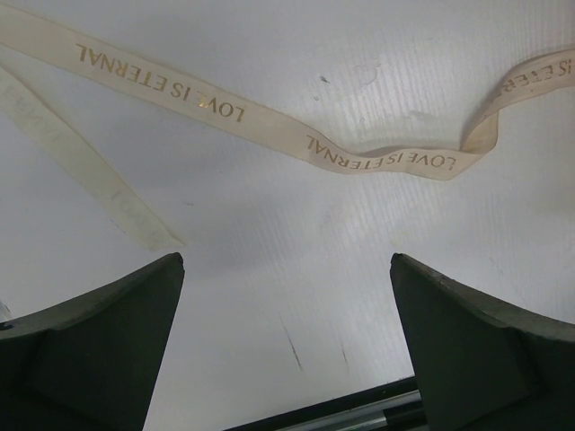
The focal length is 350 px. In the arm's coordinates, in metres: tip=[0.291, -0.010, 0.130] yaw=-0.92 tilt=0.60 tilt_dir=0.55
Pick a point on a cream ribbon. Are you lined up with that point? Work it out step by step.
Cream ribbon: pixel (30, 35)
Spot straight below the gripper: (277, 200)
Error right in the image ≈ -0.154 m
Error up in the image ≈ 0.108 m
Image right, in the arm's axes = (cos(yaw), sin(yaw)) = (cos(-0.92), sin(-0.92)) = (0.606, -0.796)
Image up, in the arm's axes = (-sin(yaw), cos(yaw)) = (0.796, 0.606)
Move = error right · image right + error up · image up = -0.154 · (0.606, -0.796) + 0.108 · (0.796, 0.606) = (-0.007, 0.188) m
Goal = tip + move = (0.291, -0.010) + (-0.007, 0.188) = (0.284, 0.178) m
Distance to move = √((-0.007)² + 0.188²) = 0.188 m
Lined up (within 0.02 m)? 0.188 ≥ 0.02, so no
